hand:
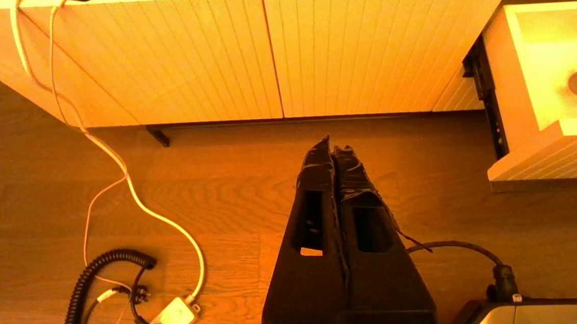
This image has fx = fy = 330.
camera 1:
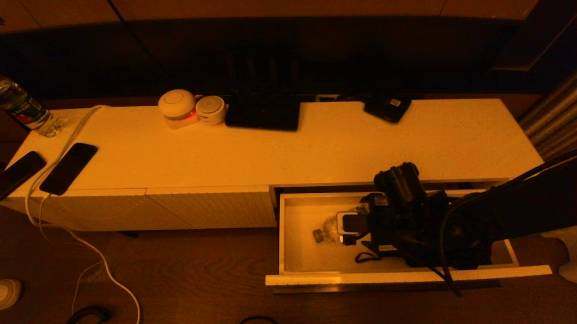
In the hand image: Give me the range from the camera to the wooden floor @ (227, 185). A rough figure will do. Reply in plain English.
Roughly 32 inches from the viewpoint.
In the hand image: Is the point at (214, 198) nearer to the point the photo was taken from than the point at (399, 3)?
No
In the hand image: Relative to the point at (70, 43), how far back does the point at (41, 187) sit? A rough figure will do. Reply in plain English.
14 inches behind.
